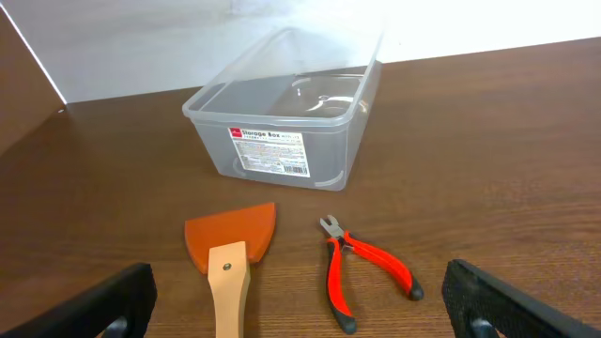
(1) The pale wooden handle at (x=229, y=286): offset from the fingertips, in the hand frame?
A. left: 5.9 cm, up: 12.6 cm, forward: 11.2 cm
B. right: 5.9 cm, down: 12.6 cm, forward: 11.2 cm
C. right: 5.9 cm, up: 12.6 cm, forward: 11.2 cm
D. left: 5.9 cm, down: 12.6 cm, forward: 11.2 cm
Solution: D. left: 5.9 cm, down: 12.6 cm, forward: 11.2 cm
(2) how much left or right till im lined up with the red-handled pliers at (x=377, y=257)
A. left: 6.6 cm
B. right: 6.6 cm
Solution: B. right: 6.6 cm
(3) how far forward along the tool axis is the red-handled pliers at (x=377, y=257) relative to the finger tips
A. 6.2 cm
B. 13.0 cm
Solution: B. 13.0 cm
